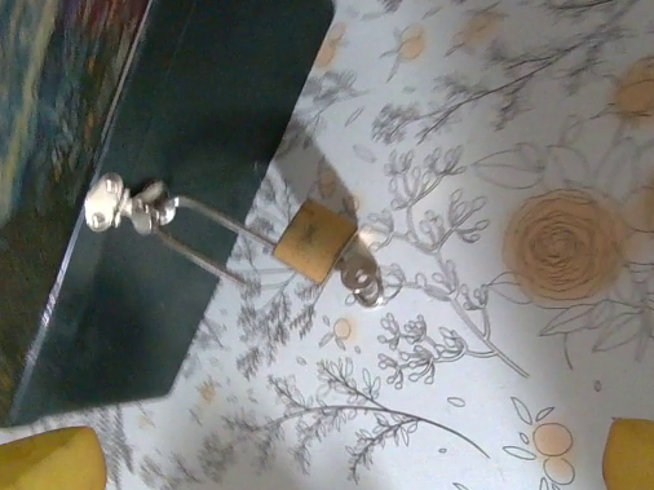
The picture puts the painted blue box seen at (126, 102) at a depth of 19 cm.
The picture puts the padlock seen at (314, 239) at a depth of 21 cm.
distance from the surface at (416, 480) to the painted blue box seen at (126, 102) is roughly 18 cm
